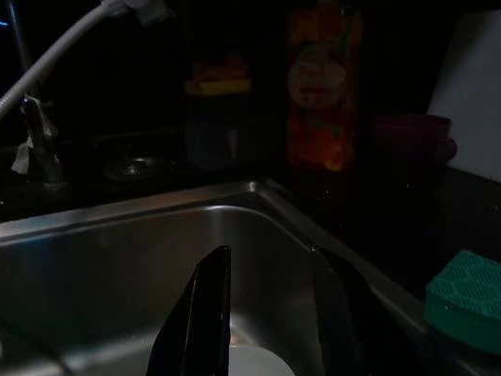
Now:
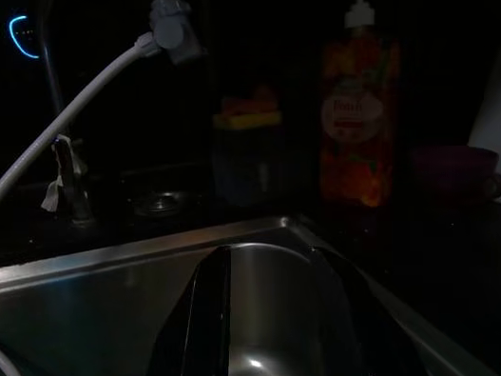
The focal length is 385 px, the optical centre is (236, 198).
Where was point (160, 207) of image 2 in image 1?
[132, 171]
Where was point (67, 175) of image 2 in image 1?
[37, 137]
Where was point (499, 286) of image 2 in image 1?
[441, 236]
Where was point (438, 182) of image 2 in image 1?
[395, 146]
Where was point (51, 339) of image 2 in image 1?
[25, 297]
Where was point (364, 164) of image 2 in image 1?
[327, 129]
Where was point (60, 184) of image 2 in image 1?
[30, 145]
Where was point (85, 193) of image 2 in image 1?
[55, 157]
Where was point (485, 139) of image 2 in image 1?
[440, 107]
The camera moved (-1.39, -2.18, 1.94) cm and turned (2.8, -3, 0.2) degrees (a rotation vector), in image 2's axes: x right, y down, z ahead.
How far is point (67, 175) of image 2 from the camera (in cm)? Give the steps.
Match in image 1: (37, 137)
Lens distortion: small
Without the rotation = (37, 137) rotated by (-2.8, 3, -0.2) degrees = (63, 158)
Parallax in y = 158 - 175 = -17 px
Pixels from centre = 158 - 198 = -40 px
Depth = (focal length · move down - pixels from centre · move ahead) / parallax = (385 · (-2.18) - (-40) · 1.94) / (-17) = (-839.3 - (-77.6)) / (-17) = -761.7 / (-17) = 44.8 cm
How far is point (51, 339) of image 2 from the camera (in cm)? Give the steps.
Match in image 1: (25, 297)
Lens distortion: small
Without the rotation = (25, 297) rotated by (-2.8, 3, -0.2) degrees = (48, 315)
Parallax in y = 315 - 339 = -24 px
Pixels from centre = 315 - 198 = 117 px
Depth = (focal length · move down - pixels from centre · move ahead) / parallax = (385 · (-2.18) - 117 · 1.94) / (-24) = (-839.3 - 226.98) / (-24) = -1066.28 / (-24) = 44.4 cm
